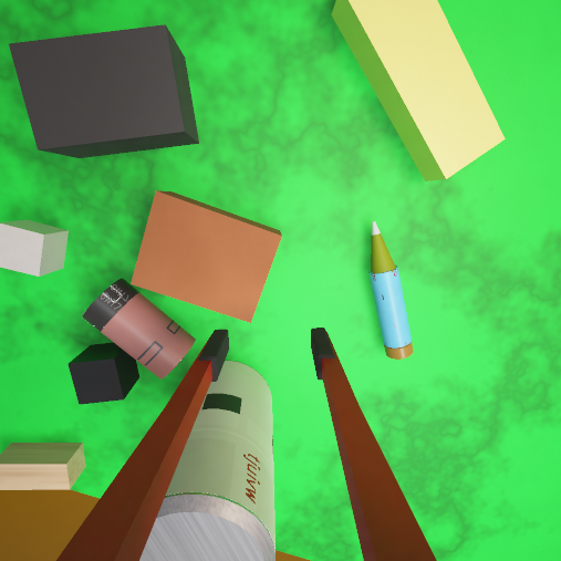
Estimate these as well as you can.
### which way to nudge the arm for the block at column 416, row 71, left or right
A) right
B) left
A

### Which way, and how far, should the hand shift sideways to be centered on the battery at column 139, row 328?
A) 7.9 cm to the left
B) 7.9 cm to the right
A

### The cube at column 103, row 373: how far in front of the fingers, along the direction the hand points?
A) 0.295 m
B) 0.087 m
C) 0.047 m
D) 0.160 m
C

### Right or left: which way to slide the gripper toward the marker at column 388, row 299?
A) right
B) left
A

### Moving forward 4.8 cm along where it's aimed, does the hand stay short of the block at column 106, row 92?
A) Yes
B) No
B

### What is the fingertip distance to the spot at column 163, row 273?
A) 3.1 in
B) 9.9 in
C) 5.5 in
A

